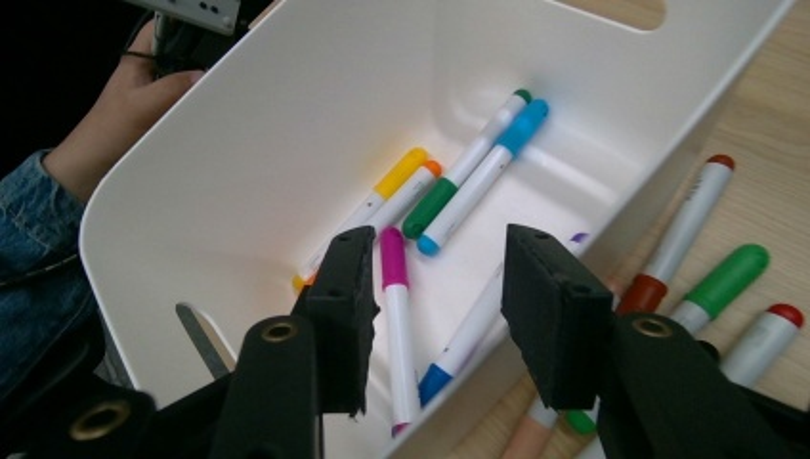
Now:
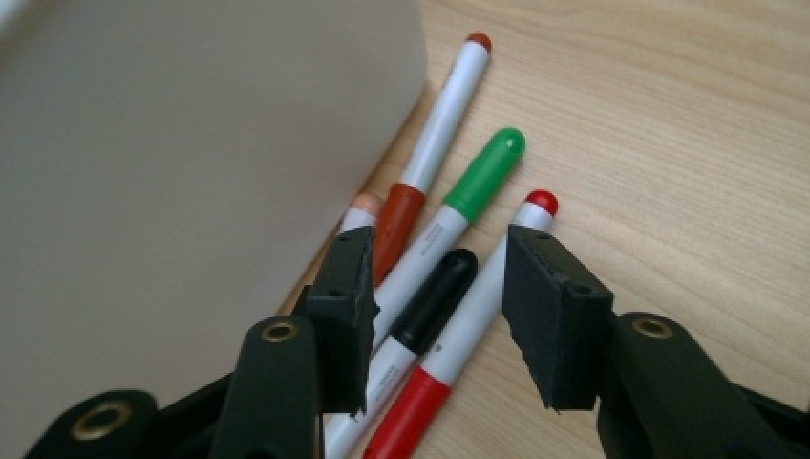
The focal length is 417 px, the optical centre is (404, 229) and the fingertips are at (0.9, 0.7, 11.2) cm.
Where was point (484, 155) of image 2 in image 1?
[728, 264]
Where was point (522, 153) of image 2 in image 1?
[766, 268]
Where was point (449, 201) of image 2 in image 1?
[693, 298]
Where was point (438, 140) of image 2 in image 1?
[682, 243]
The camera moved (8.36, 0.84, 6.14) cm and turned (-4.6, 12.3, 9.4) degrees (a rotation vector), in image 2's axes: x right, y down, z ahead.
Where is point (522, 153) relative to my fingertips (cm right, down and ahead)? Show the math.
Same point in image 1: (766, 268)
Lens distortion: small
Without the rotation = (766, 268) rotated by (4.6, -12.3, -9.4) degrees = (631, 187)
Shift in x = 631 - 522 = 109 px
Pixels from centre = 631 - 404 = 227 px
Depth = (focal length × move right - pixels from centre × move ahead) / shift = (417 × 8.36 - 227 × 6.14) / 109 = (3486.12 - 1393.78) / 109 = 2092.34 / 109 = 19.2 cm
Right of the camera = (x - centre x) × depth / focal length = (522 - 404) × 19.2 / 417 = 5.4 cm
Down from the camera = (y - centre y) × depth / focal length = (153 - 229) × 19.2 / 417 = -3.5 cm
From the fingertips = (right, down, depth) - fingertips = (5.4, -3.5, 19.2) - (0.9, 0.7, 11.2) = (4.5, -4.2, 8.0) cm
Between the fingers? no
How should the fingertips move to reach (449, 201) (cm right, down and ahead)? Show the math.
Same point in image 1: (693, 298)
Lens distortion: small
Without the rotation = (693, 298) rotated by (4.6, -12.3, -9.4) degrees = (579, 223)
Shift in x = 579 - 449 = 130 px
Pixels from centre = 579 - 404 = 175 px
Depth = (focal length × move right - pixels from centre × move ahead) / shift = (417 × 8.36 - 175 × 6.14) / 130 = (3486.12 - 1074.5) / 130 = 2411.62 / 130 = 18.6 cm
Right of the camera = (x - centre x) × depth / focal length = (449 - 404) × 18.6 / 417 = 2.0 cm
Down from the camera = (y - centre y) × depth / focal length = (201 - 229) × 18.6 / 417 = -1.2 cm
From the fingertips = (right, down, depth) - fingertips = (2.0, -1.2, 18.6) - (0.9, 0.7, 11.2) = (1.1, -1.9, 7.4) cm
Between the fingers? no
